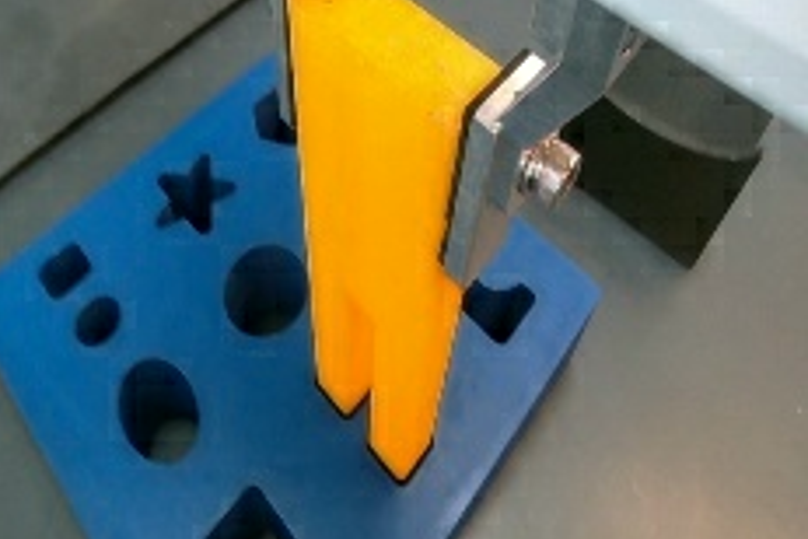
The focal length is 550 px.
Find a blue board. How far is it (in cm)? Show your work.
Pixel: (176, 295)
Opposite edges: (19, 255), (453, 532)
Apparent span = sqrt((453 - 19)^2 + (532 - 255)^2) = 515 px
Physical span: about 24.0 cm
Depth = focal length * physical span / apparent span = 550 * 24.0 / 515 = 25.6 cm
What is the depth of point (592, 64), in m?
0.091
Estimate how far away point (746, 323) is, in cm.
32.2
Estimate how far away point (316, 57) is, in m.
0.134
